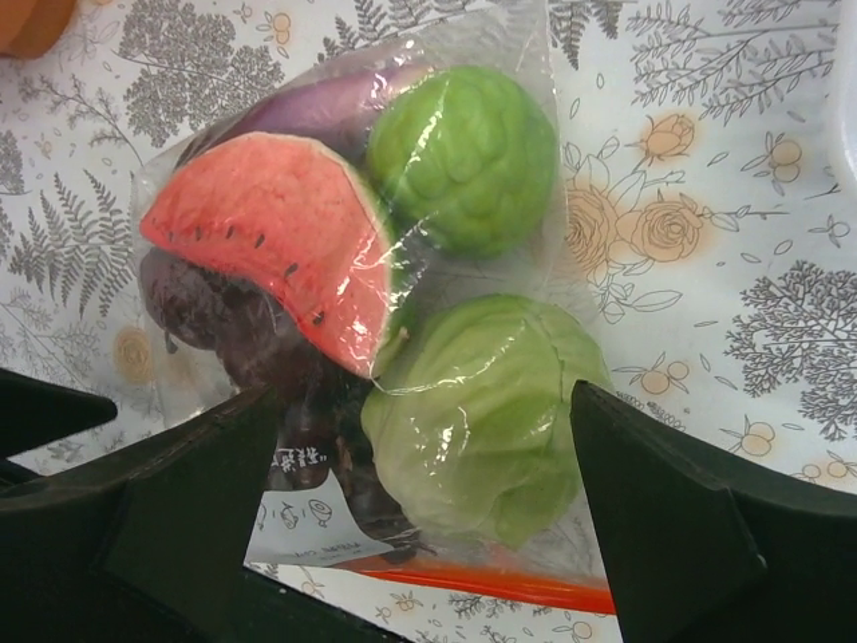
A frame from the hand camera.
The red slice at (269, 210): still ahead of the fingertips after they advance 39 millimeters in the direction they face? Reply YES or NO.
YES
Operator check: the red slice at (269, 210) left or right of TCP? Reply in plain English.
Left, that's it.
